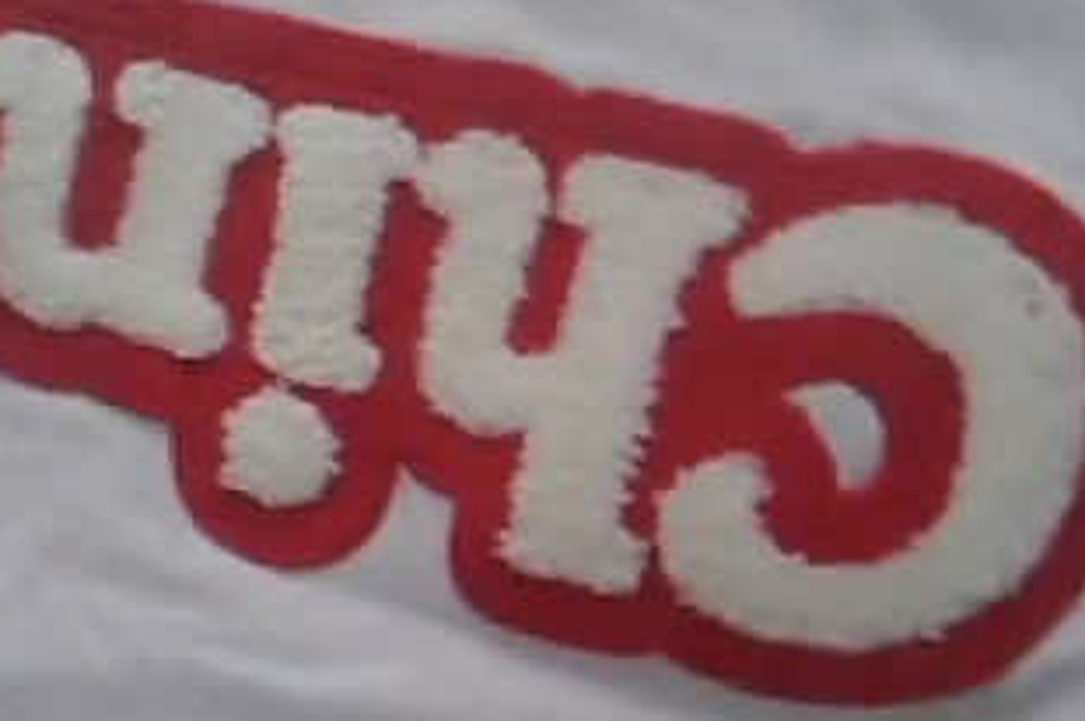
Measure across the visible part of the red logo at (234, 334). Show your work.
Actual size ≈ 8.1 cm
Endpoints: (196, 516), (300, 23)
Size in the image = sqrt((300 - 196)^2 + (516 - 23)^2) = 504 px
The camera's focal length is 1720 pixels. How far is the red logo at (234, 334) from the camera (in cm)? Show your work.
Distance = focal length * actual size / size in the image = 1720 * 8.1 / 504 = 27.6 cm
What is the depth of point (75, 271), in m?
0.28
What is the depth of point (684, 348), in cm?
26.7
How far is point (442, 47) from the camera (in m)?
0.27
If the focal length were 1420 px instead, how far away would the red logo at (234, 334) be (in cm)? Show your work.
Distance = focal length * actual size / size in the image = 1420 * 8.1 / 504 = 22.8 cm
